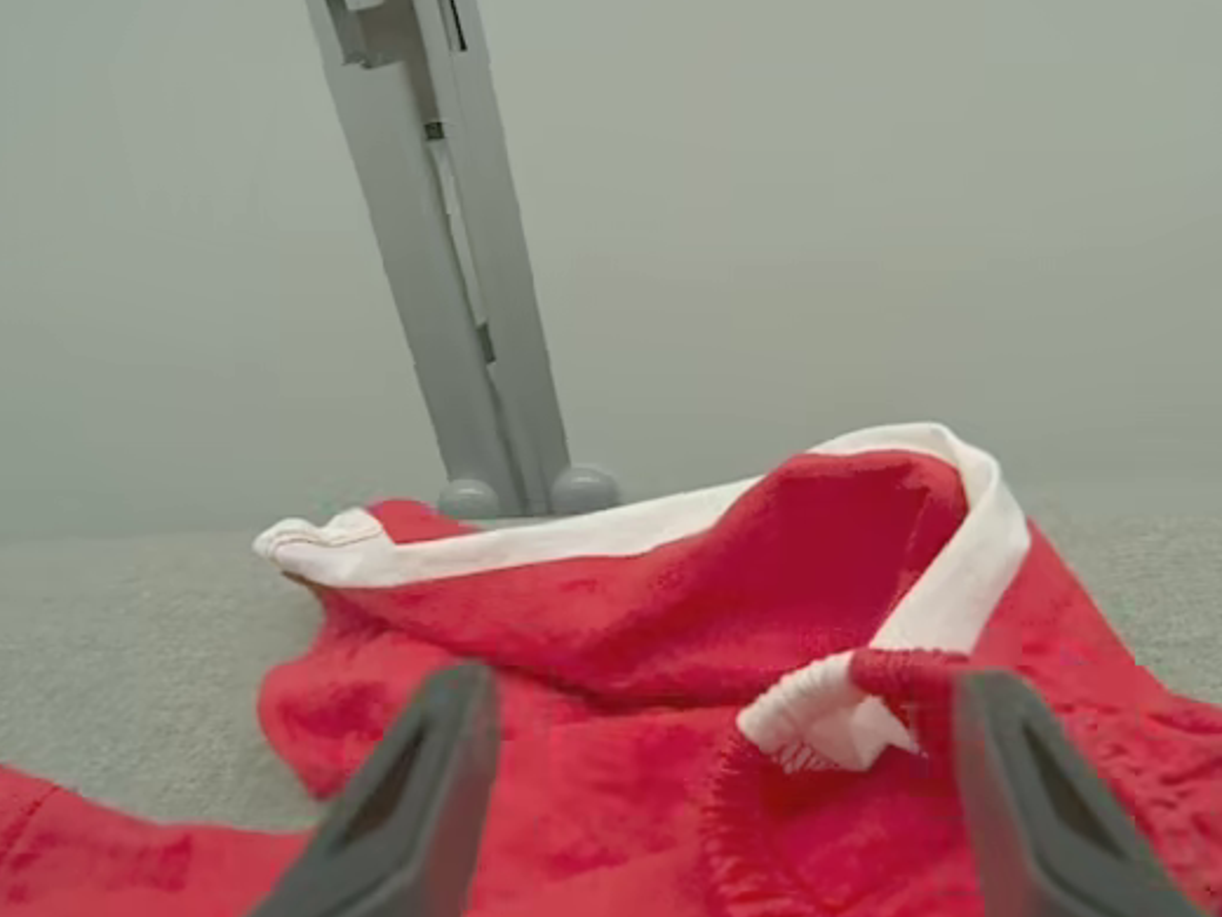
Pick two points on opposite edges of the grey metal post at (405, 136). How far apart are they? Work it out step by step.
Actual size ≈ 7.8 cm
Edge pixels: (350, 150), (496, 114)
Size in the image = √((496 − 350)² + (150 − 114)²) = 150 px
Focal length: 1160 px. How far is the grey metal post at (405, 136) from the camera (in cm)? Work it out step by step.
Depth = focal length × actual size ÷ size in the image = 1160 × 7.8 ÷ 150 = 60.3 cm
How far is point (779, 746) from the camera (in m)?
0.201
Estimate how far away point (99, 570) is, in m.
0.378
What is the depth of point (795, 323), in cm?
60.8
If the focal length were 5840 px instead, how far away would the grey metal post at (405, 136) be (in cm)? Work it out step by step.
Depth = focal length × actual size ÷ size in the image = 5840 × 7.8 ÷ 150 = 303.7 cm
